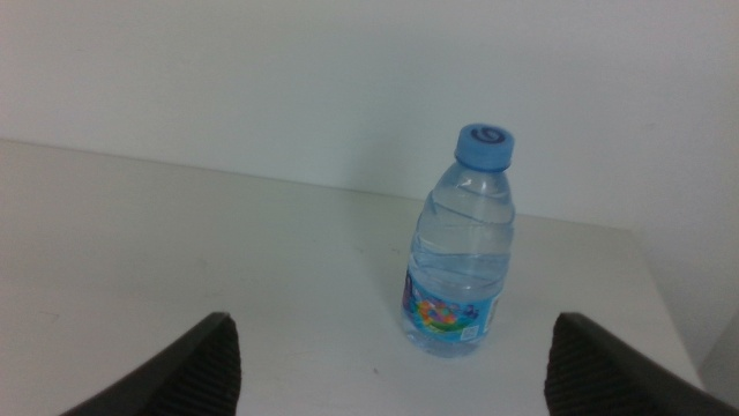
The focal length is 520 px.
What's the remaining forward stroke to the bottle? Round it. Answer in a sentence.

The bottle is 19 centimeters ahead.

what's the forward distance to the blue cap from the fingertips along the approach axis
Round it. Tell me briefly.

18 centimeters from the fingertips.

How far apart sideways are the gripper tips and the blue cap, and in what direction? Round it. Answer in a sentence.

My estimate is 6 centimeters to the right.

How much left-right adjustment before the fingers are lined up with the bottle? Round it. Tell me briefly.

5 centimeters to the right, more or less.

